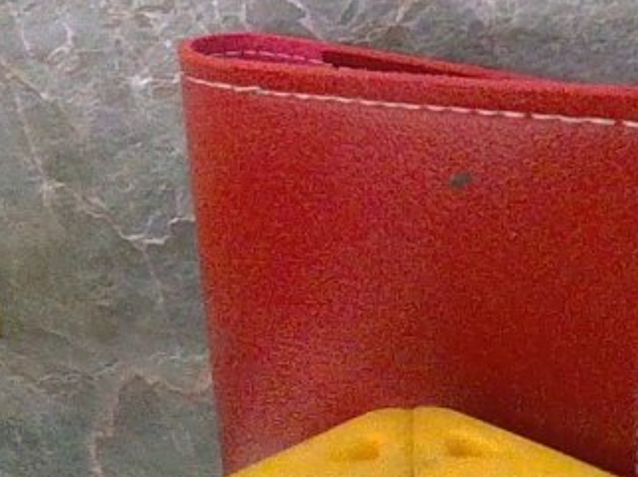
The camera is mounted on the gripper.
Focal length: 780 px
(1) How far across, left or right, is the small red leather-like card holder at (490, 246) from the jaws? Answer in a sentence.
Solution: The off-center distance of the small red leather-like card holder at (490, 246) from the gripper centerline is 9 millimetres to the right.
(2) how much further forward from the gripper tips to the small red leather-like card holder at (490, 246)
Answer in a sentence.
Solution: The small red leather-like card holder at (490, 246) lies ahead of the gripper tips, along the gripper axis, by 9 millimetres.
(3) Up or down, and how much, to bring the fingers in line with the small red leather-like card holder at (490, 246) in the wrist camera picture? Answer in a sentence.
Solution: In gripper coordinates, the vertical delta from the gripper's pointing axis to the small red leather-like card holder at (490, 246) is 22 millimetres up.
